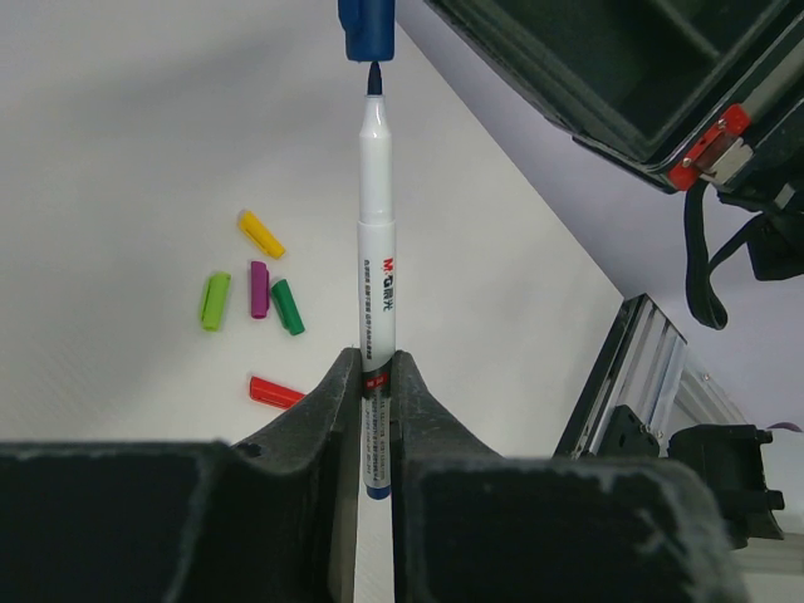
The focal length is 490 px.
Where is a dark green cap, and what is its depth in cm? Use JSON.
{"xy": [283, 298], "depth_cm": 36.1}
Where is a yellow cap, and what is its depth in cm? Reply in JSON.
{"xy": [249, 225], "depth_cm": 36.9}
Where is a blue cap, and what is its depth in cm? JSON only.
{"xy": [367, 19], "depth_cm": 10.2}
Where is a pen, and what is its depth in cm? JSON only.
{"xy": [374, 225], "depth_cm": 12.1}
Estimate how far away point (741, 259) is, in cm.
57.4
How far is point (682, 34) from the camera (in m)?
0.102
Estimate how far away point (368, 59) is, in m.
0.106
